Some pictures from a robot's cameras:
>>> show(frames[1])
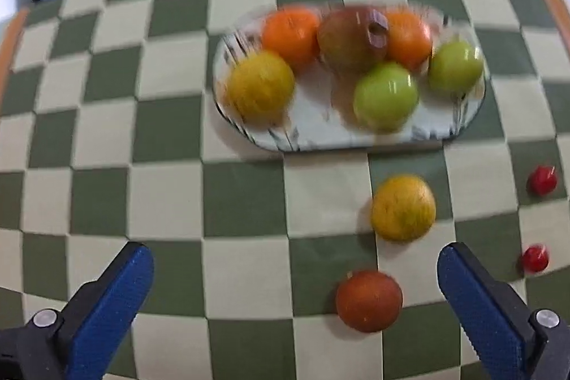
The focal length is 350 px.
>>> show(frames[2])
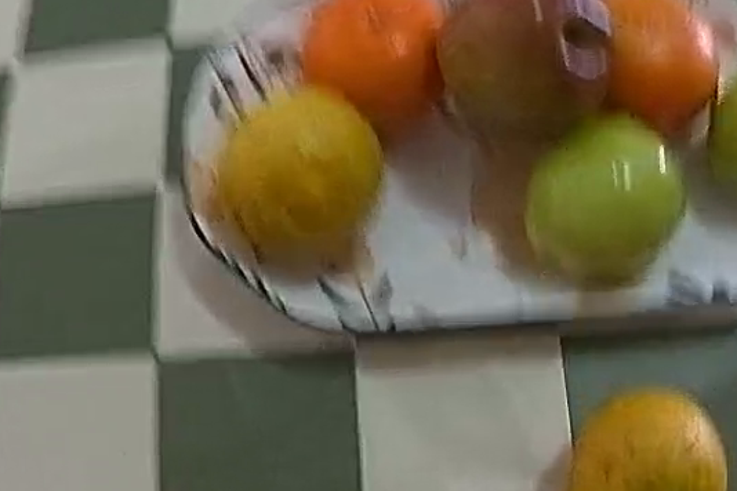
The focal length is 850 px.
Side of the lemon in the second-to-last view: right.
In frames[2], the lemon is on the right.
